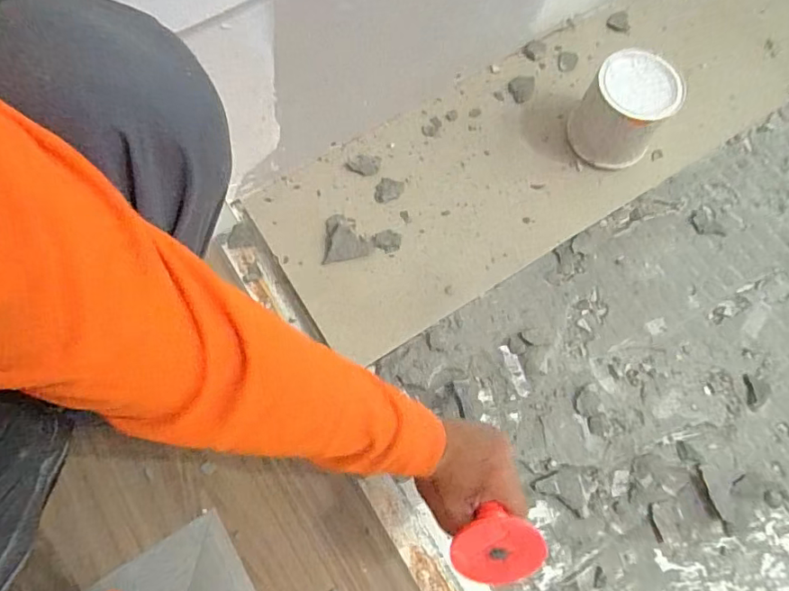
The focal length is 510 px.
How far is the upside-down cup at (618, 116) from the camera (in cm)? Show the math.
Endpoints: (662, 58), (582, 162)
Real span ≈ 17.1 cm
Apparent span = sqrt((662 - 582)^2 + (162 - 58)^2) = 131 px
Distance from the camera = focal length * real span / apparent span = 510 * 17.1 / 131 = 66.6 cm
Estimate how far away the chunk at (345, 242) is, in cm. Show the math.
Endpoints: (324, 245), (373, 245)
Real span ≈ 6.3 cm
Apparent span = 373 - 324 = 49 px
Distance from the camera = focal length * real span / apparent span = 510 * 6.3 / 49 = 65.6 cm
